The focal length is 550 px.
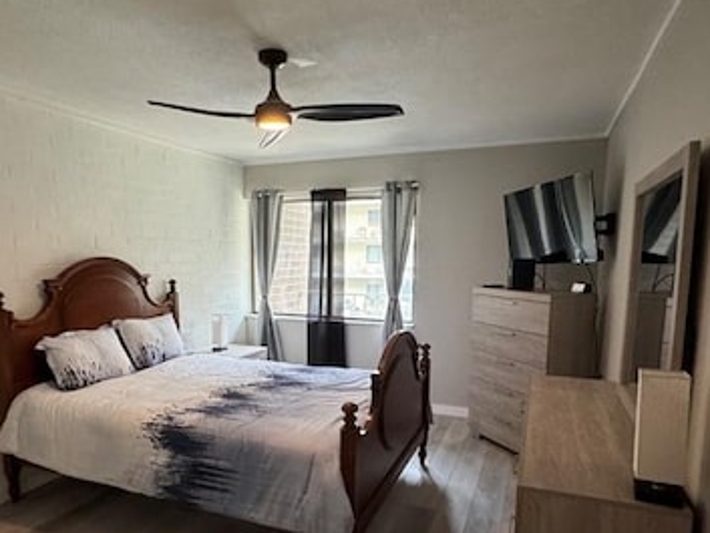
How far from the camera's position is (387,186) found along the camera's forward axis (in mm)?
4803

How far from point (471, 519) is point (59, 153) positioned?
3216 millimetres

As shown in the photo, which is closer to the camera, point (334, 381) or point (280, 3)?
point (280, 3)

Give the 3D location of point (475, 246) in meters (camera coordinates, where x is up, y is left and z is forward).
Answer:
(0.13, -0.97, 4.62)

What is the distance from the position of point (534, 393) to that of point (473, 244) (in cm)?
228

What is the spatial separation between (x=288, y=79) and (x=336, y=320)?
2633 millimetres

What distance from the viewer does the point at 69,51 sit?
247cm

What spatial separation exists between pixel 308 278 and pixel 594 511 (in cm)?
396

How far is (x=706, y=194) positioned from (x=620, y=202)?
1.93 meters

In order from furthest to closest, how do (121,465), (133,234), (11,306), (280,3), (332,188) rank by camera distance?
(332,188)
(133,234)
(11,306)
(121,465)
(280,3)

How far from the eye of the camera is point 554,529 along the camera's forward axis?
1.47 meters

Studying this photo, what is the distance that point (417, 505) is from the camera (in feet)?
9.80

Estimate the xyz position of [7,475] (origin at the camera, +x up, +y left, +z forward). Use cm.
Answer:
(-118, 196, 286)

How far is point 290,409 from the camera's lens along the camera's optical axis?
9.04 feet

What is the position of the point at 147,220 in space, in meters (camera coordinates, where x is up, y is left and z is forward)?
(0.33, 1.58, 4.13)

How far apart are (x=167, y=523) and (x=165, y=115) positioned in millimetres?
2474

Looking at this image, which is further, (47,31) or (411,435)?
(411,435)

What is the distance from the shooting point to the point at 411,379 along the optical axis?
322 cm

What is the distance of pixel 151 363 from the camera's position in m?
3.60

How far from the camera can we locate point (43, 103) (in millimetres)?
3223

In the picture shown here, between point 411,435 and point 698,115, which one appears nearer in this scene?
point 698,115

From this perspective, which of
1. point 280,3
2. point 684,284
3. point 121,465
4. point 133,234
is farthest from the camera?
point 133,234

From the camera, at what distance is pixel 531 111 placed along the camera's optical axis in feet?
11.9
